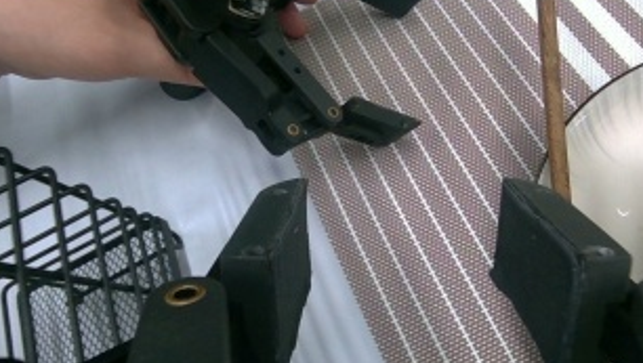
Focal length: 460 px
point column 259, row 99 or point column 429, row 40 farther away:
point column 429, row 40
farther object (the single brown chopstick at column 551, row 70 | point column 532, row 122):
point column 532, row 122
the plate at column 627, row 133 z-depth (inches):
7.6
